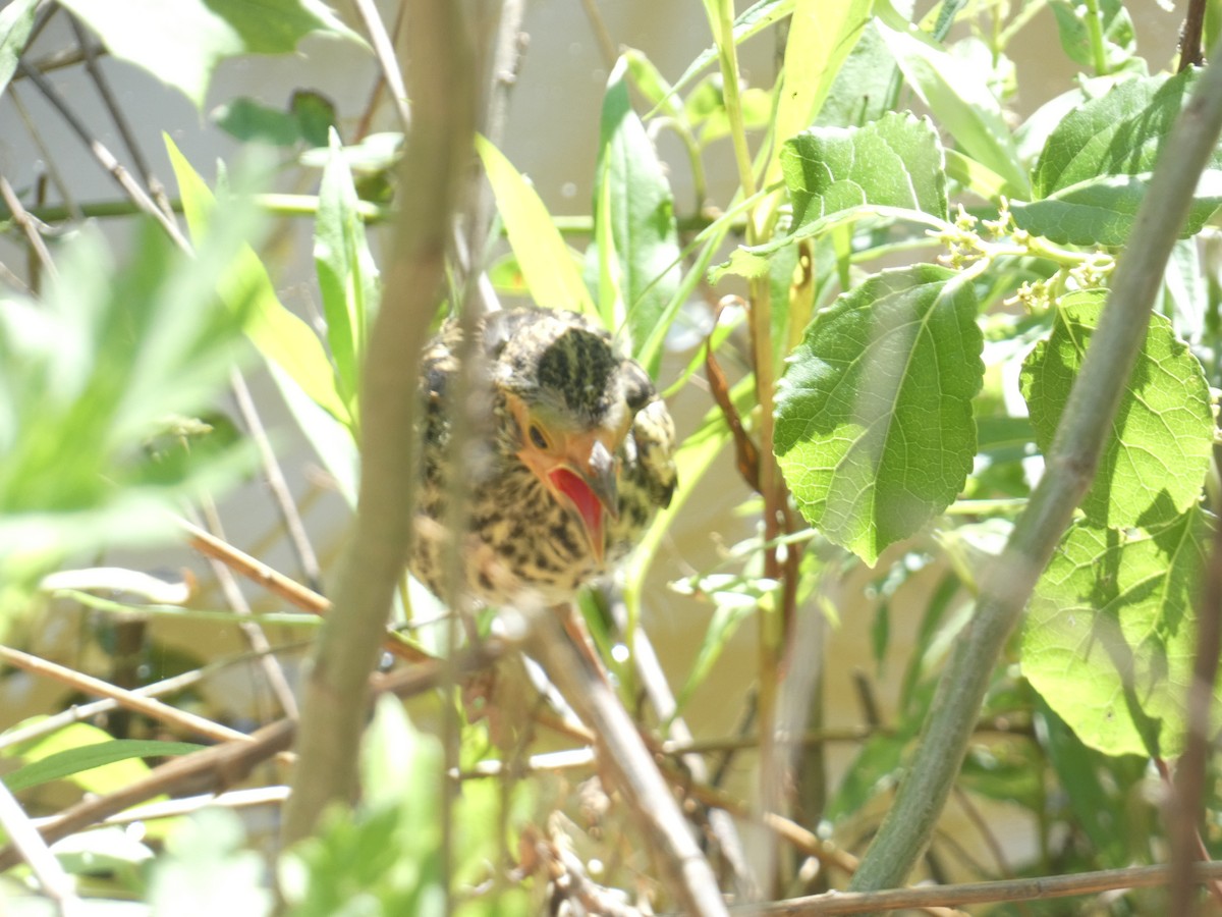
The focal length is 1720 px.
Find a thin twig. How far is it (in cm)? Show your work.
Position in the image: (281, 583)
Edge pixels: (178, 525), (423, 659)
Apparent span = √((423 − 178)² + (659 − 525)²) = 279 px
Actual span ≈ 6.2 cm
Depth = focal length × actual span / apparent span = 1720 × 6.2 / 279 = 38.2 cm
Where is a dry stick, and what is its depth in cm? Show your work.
Position in the image: (683, 735)
Edge pixels: (619, 603), (752, 897)
Apparent span = √((752 − 619)² + (897 − 603)²) = 323 px
Actual span ≈ 8.5 cm
Depth = focal length × actual span / apparent span = 1720 × 8.5 / 323 = 45.3 cm
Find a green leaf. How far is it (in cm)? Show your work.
Position in the image: (633, 216)
Edge pixels: (621, 57), (653, 373)
Apparent span = √((653 − 621)² + (373 − 57)²) = 318 px
Actual span ≈ 8.1 cm
Depth = focal length × actual span / apparent span = 1720 × 8.1 / 318 = 43.8 cm
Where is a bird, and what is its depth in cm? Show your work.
Position in the image: (538, 456)
Edge pixels: (506, 603), (567, 312)
Apparent span = √((567 − 506)² + (603 − 312)²) = 297 px
Actual span ≈ 7.6 cm
Depth = focal length × actual span / apparent span = 1720 × 7.6 / 297 = 44.0 cm
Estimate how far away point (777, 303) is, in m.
0.407
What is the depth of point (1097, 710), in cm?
34.2
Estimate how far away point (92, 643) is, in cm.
55.8
